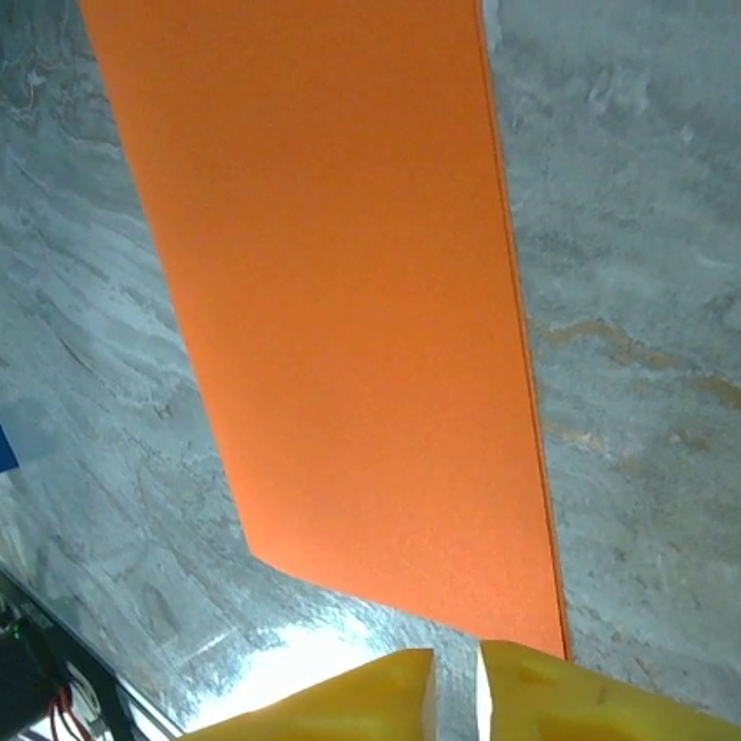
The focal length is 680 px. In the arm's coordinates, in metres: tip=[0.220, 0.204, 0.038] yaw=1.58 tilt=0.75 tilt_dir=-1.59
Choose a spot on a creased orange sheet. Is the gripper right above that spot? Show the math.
Creased orange sheet: pixel (311, 140)
Where the gripper would land: (564, 588)
Gap right in the picture ~ -0.051 m
Gap up in the picture ~ 0.067 m
Picture right, in the arm's axes = (cos(yaw), sin(yaw)) = (cos(1.58), sin(1.58)) = (-0.009, 1.000)
Picture up, in the arm's axes = (-sin(yaw), cos(yaw)) = (-1.000, -0.009)
Move = gap right * picture right + gap up * picture up = -0.051 * (-0.009, 1.000) + 0.067 * (-1.000, -0.009) = (-0.067, -0.052) m
New position = tip + move = (0.220, 0.204) + (-0.067, -0.052) = (0.153, 0.152) m
Length of the move = sqrt((-0.067)**2 + (-0.052)**2) = 0.085 m
Lined up (within 0.02 m)? 0.085 >= 0.02, so no
